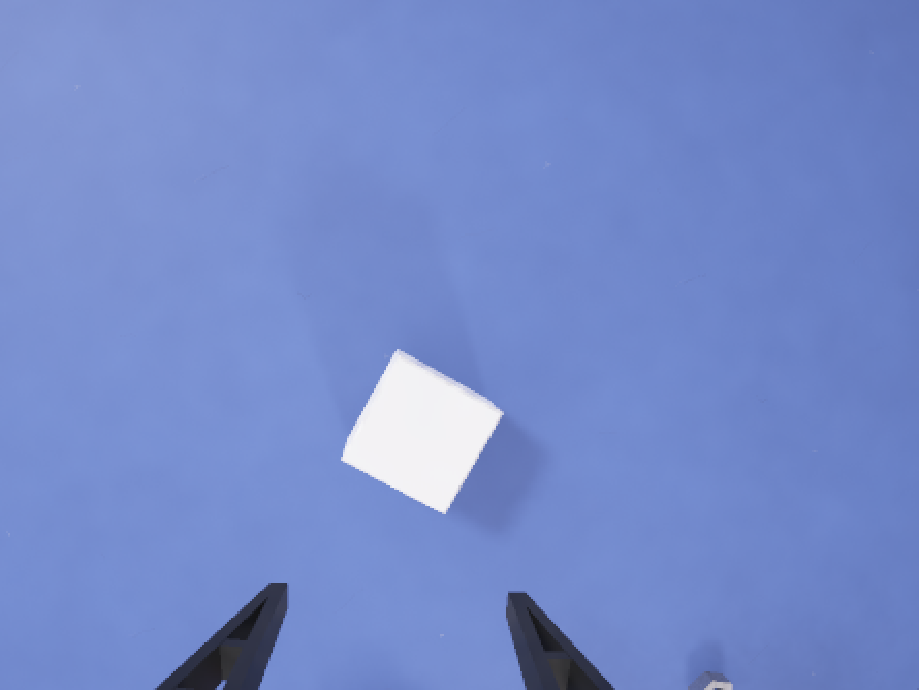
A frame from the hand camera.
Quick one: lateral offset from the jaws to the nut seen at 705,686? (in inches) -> 5.6 in right, roughly.
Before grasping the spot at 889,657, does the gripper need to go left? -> No.
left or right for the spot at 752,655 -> Pretty sure it's right.
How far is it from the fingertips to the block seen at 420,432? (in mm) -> Around 106 mm, I'd say.
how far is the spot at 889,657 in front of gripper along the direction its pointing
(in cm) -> The spot at 889,657 is 15.2 cm ahead.
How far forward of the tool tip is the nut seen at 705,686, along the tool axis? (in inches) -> 5.5 in in the pointing direction.
